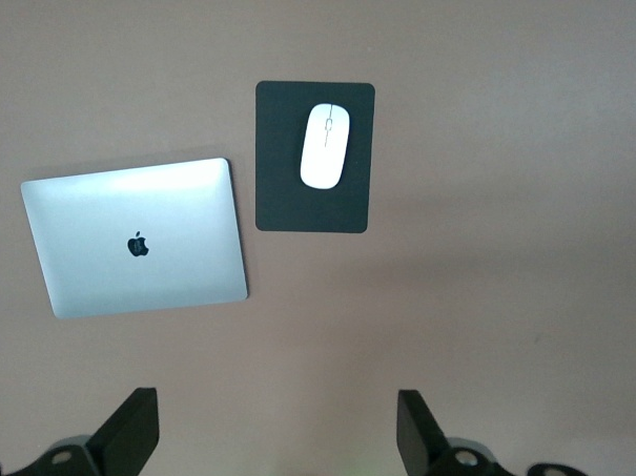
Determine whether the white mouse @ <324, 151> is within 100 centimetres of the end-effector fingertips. Yes.
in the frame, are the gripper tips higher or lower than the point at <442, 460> Higher.
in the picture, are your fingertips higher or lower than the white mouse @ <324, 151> Lower.
